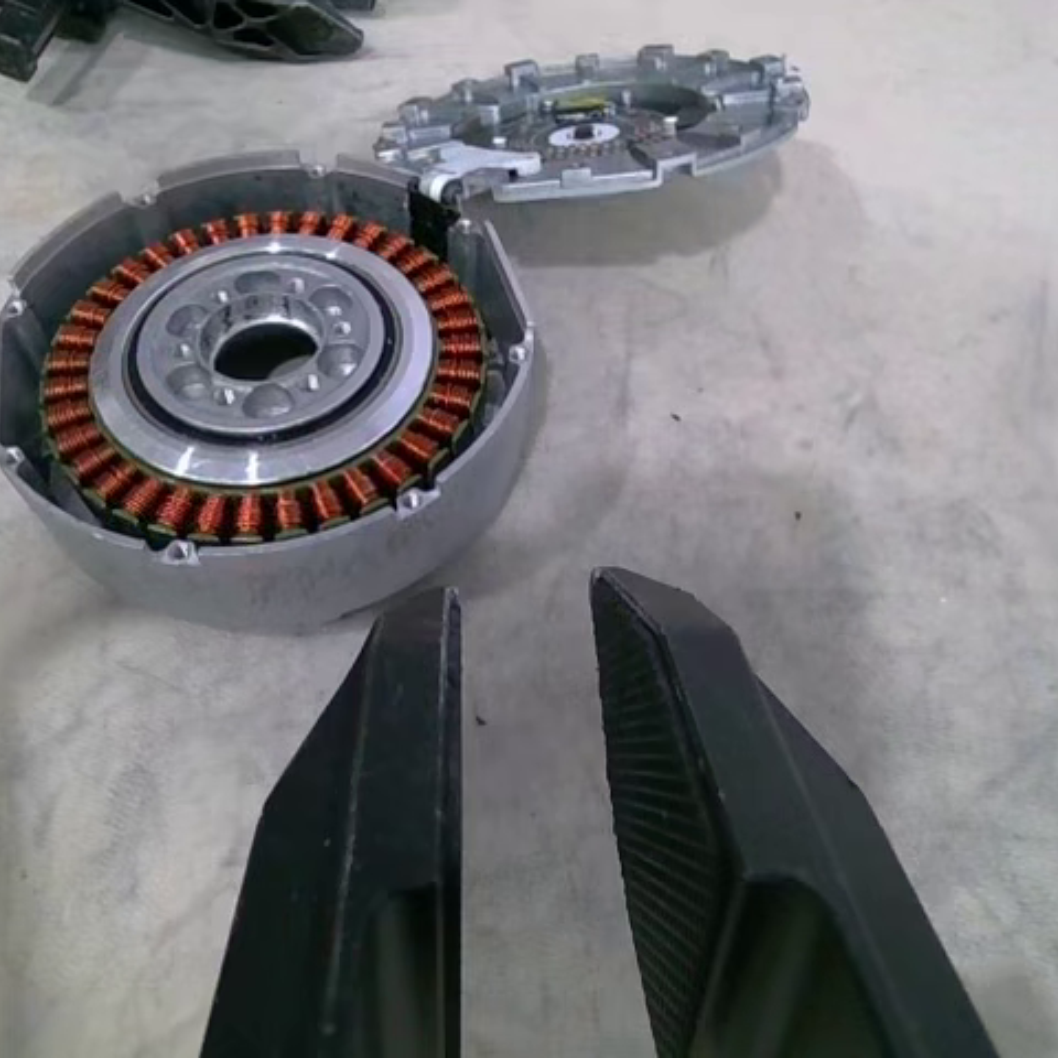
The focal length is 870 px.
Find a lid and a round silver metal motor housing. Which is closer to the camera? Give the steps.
Lid: at (594, 126), depth: about 18.5 cm
Round silver metal motor housing: at (210, 417), depth: about 13.7 cm
Depths: 13.7 < 18.5
Closer: round silver metal motor housing
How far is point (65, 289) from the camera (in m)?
0.156
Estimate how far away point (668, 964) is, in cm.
7.1
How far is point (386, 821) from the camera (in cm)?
6.2
